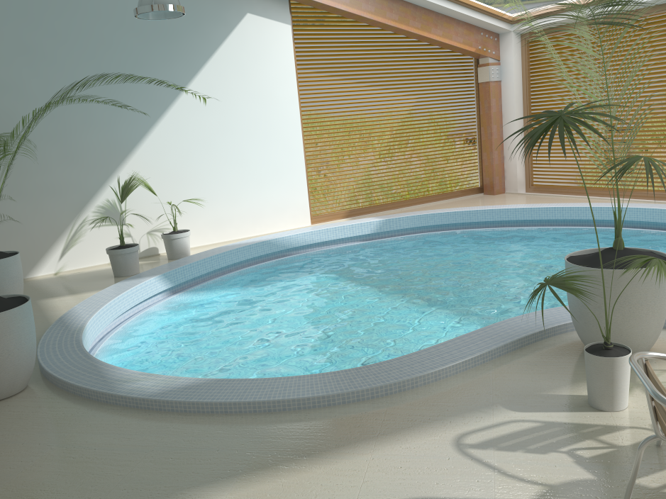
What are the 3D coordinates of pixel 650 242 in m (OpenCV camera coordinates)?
(4.28, -0.10, 8.40)

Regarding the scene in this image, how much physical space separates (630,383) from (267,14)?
8.01m

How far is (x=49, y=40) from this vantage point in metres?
8.27

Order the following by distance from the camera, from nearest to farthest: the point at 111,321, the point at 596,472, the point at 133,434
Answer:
1. the point at 596,472
2. the point at 133,434
3. the point at 111,321

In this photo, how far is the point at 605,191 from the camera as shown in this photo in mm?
10853

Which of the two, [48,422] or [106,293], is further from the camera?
[106,293]

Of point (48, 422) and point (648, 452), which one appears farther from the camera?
point (48, 422)

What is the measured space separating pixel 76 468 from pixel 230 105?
23.3ft

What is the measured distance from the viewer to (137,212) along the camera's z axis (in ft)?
30.0

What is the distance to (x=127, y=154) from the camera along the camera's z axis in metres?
8.96

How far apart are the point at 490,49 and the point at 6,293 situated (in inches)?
367

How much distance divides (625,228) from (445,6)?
478 centimetres

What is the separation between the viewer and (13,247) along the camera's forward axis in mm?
8357

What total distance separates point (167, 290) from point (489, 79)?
7.46 m

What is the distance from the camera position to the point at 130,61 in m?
8.83

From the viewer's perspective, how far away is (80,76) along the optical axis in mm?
8523

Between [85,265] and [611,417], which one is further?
[85,265]

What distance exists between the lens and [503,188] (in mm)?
12481

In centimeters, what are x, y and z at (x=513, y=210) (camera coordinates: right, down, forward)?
(294, -63, 1018)

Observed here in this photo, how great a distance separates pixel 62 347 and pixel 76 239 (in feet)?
12.7

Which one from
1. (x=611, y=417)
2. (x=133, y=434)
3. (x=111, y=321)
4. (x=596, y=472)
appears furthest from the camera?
(x=111, y=321)

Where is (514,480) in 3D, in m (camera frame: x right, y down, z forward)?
(0.84, 1.07, 2.92)

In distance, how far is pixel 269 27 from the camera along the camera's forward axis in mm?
9834
